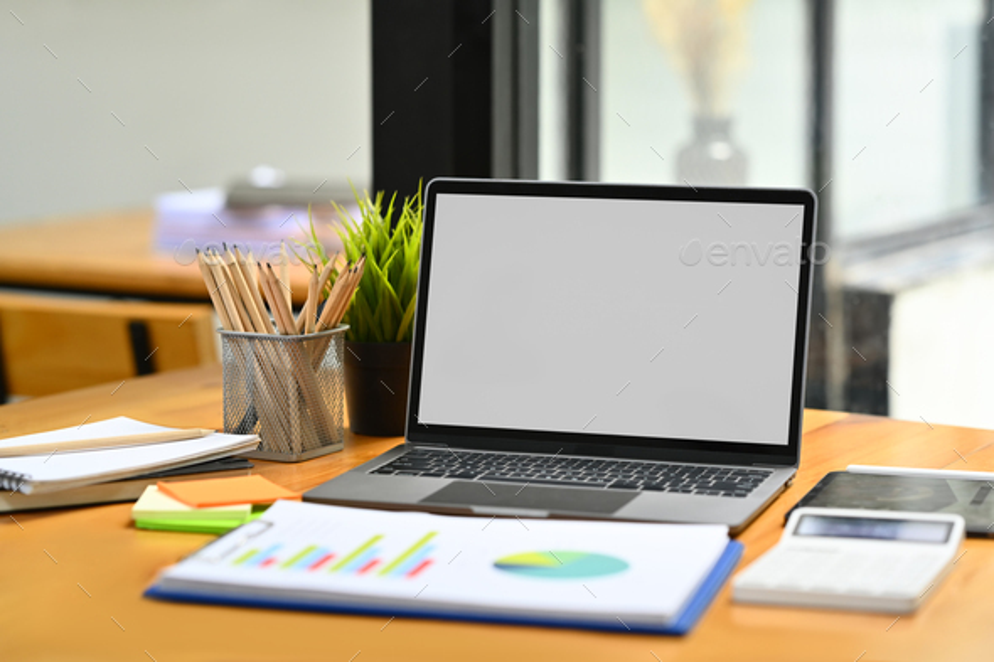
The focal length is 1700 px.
depth of the calculator (meters)	0.983
measured distance the metal mesh pencil holder at pixel column 285, row 391 to the blue clipboard at pixel column 671, row 627 (meters)	0.444
lens-to-metal mesh pencil holder distance (meters)	1.262
d(the laptop keyboard at pixel column 580, row 472, the spot at column 204, row 502) (meters)	0.262
depth at the laptop keyboard (meters)	1.191
